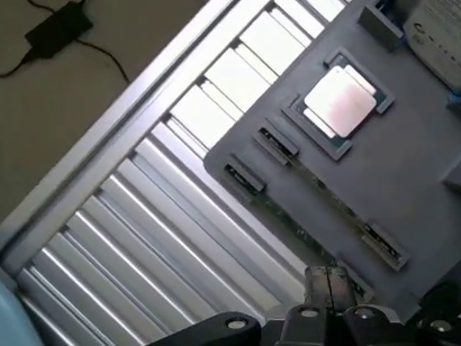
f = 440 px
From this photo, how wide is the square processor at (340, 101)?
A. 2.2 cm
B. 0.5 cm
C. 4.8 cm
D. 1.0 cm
C
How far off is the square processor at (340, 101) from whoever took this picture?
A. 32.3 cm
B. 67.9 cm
A
